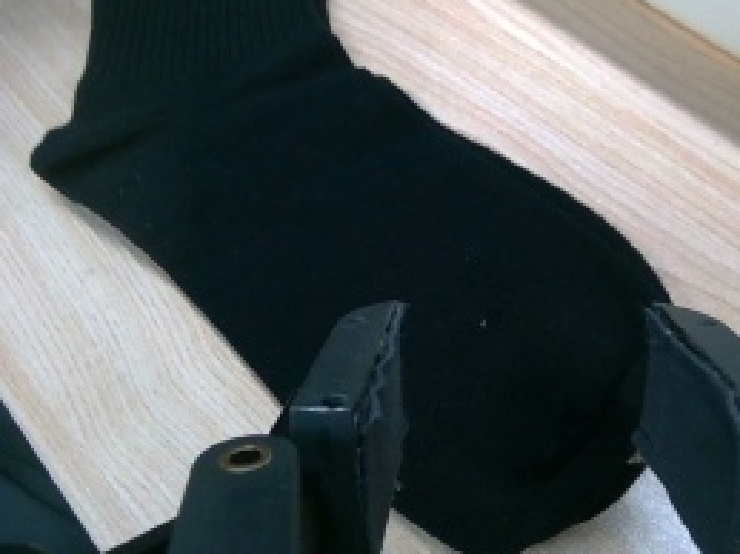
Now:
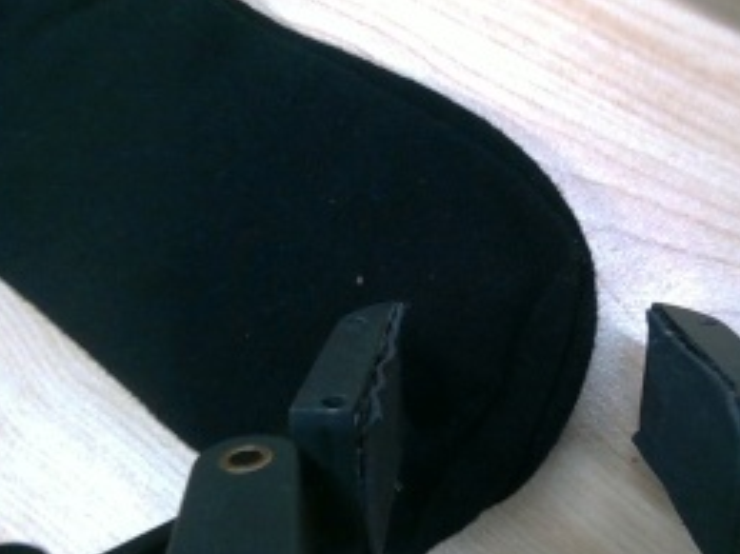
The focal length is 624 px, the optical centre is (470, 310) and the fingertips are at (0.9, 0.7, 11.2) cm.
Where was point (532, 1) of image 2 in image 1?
[638, 139]
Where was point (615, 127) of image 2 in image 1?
[699, 240]
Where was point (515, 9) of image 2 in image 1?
[623, 142]
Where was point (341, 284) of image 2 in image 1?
[466, 324]
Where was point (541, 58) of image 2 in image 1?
[643, 181]
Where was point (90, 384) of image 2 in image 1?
[222, 377]
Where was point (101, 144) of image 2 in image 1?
[279, 184]
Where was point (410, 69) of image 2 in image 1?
[537, 172]
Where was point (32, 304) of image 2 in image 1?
[190, 300]
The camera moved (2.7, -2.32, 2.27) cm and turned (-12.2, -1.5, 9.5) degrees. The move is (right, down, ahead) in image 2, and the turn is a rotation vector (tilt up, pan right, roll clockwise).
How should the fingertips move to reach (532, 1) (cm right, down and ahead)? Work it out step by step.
Same point in image 1: (638, 139)
Lens distortion: small
Without the rotation = (638, 139) rotated by (12.2, 1.5, -9.5) degrees = (627, -47)
Disparity in x = 627 - 532 = 95 px
Pixels from centre = 627 - 470 = 157 px
Depth = (focal length × move right - pixels from centre × move ahead) / disparity = (624 × 2.7 - 157 × 2.27) / 95 = (1684.8 - 356.39) / 95 = 1328.41 / 95 = 14.0 cm
Right of the camera = (x - centre x) × depth / focal length = (532 - 470) × 14.0 / 624 = 1.4 cm
Down from the camera = (y - centre y) × depth / focal length = (1 - 310) × 14.0 / 624 = -6.9 cm
Offset = (right, down, depth) - fingertips = (1.4, -6.9, 14.0) - (0.9, 0.7, 11.2) = (0.5, -7.6, 2.8) cm
If I closed now, would that point be between the fingertips? no
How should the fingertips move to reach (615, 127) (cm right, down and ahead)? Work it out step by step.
Same point in image 1: (699, 240)
Lens distortion: small
Without the rotation = (699, 240) rotated by (12.2, 1.5, -9.5) degrees = (704, 57)
Disparity in x = 704 - 615 = 89 px
Pixels from centre = 704 - 470 = 234 px
Depth = (focal length × move right - pixels from centre × move ahead) / disparity = (624 × 2.7 - 234 × 2.27) / 89 = (1684.8 - 531.18) / 89 = 1153.62 / 89 = 13.0 cm
Right of the camera = (x - centre x) × depth / focal length = (615 - 470) × 13.0 / 624 = 3.0 cm
Down from the camera = (y - centre y) × depth / focal length = (127 - 310) × 13.0 / 624 = -3.8 cm
Offset = (right, down, depth) - fingertips = (3.0, -3.8, 13.0) - (0.9, 0.7, 11.2) = (2.1, -4.5, 1.8) cm
If I closed now, would that point be between the fingertips? no
